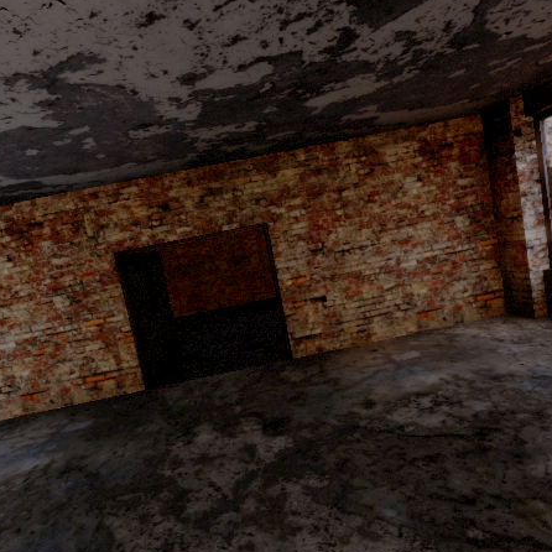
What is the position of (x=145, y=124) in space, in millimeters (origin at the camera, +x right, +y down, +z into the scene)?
(-1295, -1478, 3902)

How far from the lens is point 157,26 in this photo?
245 cm

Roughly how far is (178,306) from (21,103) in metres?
12.3

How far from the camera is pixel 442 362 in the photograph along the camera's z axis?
5.03 meters

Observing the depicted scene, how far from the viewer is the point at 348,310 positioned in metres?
6.44

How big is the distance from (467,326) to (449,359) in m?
1.65

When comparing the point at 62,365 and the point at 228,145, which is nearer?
the point at 228,145

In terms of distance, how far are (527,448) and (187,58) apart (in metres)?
3.72

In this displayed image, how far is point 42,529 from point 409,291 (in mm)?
5681

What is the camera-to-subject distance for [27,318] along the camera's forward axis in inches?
227

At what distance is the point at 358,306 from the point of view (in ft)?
21.2

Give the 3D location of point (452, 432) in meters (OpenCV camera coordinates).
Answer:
(1.44, 1.30, 3.31)

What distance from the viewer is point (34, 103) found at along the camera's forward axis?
2.98 meters

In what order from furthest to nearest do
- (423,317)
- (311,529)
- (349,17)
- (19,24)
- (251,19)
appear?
(423,317), (349,17), (251,19), (311,529), (19,24)

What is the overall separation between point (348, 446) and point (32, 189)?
5108mm

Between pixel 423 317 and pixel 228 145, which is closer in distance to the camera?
pixel 228 145

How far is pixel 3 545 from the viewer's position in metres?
2.68

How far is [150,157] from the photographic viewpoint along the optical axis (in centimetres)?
501

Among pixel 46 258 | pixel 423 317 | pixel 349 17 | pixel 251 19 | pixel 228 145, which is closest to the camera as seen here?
pixel 251 19

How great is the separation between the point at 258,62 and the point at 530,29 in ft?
8.14

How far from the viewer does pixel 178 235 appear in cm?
603

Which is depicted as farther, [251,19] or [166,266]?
[166,266]

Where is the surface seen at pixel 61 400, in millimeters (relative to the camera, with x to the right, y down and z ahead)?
(-3378, 1957, 5859)
